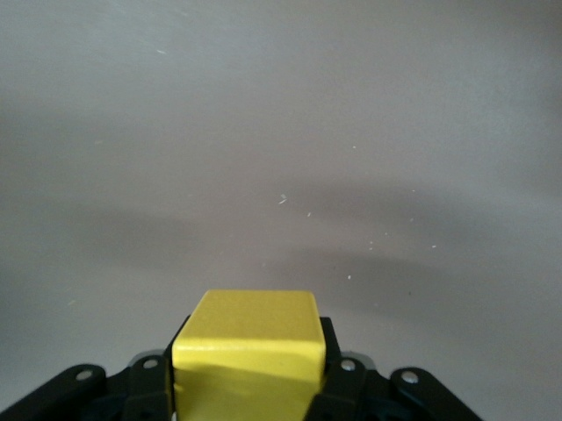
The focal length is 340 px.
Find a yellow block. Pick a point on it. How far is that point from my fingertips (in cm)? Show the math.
Where the fingertips would meet: at (260, 335), depth ≈ 16.4 cm
Yellow block: at (248, 351), depth ≈ 11.1 cm
Ahead = object depth − fingertip depth = 11.1 − 16.4 = -5.3 cm
Right of the fingertips ≈ 0.0 cm
Down from the fingertips ≈ -1.4 cm
Straight-line distance = √(ahead² + right² + down²) = √((-5.3)² + 0.0² + (-1.4)²) = 5.5 cm
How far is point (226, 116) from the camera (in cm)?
28.7
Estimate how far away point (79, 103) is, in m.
0.287
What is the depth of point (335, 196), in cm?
30.4
